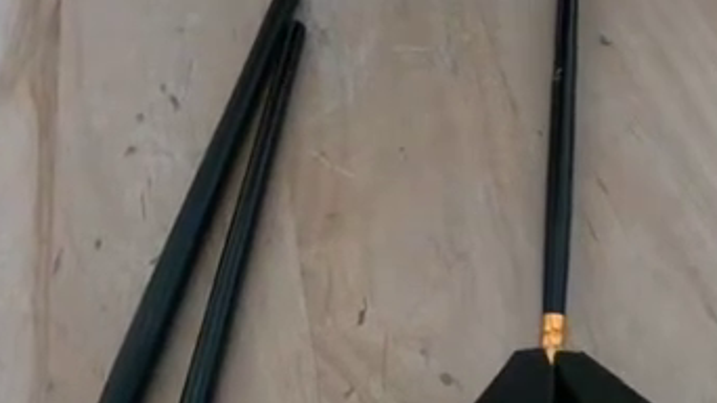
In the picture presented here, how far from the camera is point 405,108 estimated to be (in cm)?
13.9

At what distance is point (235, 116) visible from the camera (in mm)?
143

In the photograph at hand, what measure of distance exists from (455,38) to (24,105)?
0.304ft

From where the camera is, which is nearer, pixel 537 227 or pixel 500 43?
pixel 537 227

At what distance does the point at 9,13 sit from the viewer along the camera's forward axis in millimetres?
174

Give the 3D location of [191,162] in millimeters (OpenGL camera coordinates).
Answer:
(-32, 7, -143)

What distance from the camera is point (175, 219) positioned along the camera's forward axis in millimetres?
137

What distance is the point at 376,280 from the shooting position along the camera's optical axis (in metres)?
0.122

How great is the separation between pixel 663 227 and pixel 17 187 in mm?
126

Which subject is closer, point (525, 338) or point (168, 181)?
point (525, 338)

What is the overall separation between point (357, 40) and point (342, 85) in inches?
0.47

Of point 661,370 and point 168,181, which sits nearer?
point 661,370

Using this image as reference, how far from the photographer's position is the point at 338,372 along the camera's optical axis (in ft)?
0.379

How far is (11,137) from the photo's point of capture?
6.11 inches

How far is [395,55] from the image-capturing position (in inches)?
5.77

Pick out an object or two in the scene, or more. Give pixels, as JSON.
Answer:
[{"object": "small orange band", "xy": [550, 328]}]

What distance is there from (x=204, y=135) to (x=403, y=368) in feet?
0.212

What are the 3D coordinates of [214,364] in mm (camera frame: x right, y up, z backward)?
(-24, -28, -120)
